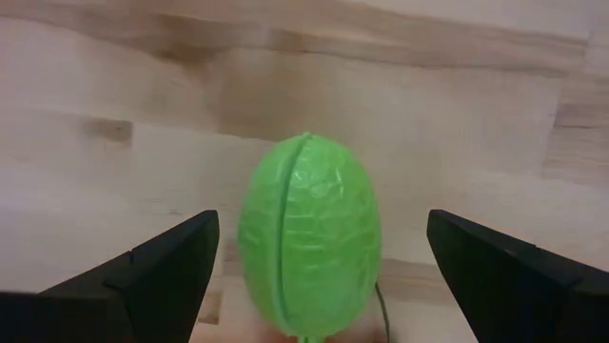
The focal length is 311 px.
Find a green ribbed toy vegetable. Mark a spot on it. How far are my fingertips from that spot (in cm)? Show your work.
Where the fingertips would meet: at (333, 222), depth ≈ 10.9 cm
Green ribbed toy vegetable: at (309, 234), depth ≈ 9.4 cm
Forward = object depth - fingertip depth = 9.4 - 10.9 = -1.5 cm
Right of the fingertips ≈ -0.9 cm
Down from the fingertips ≈ 0.1 cm
Total distance = sqrt(forward^2 + right^2 + down^2) = sqrt((-1.5)^2 + (-0.9)^2 + 0.1^2) = 1.8 cm
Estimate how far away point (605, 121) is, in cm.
12.6
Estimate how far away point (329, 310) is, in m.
0.10
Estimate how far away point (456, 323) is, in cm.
14.1
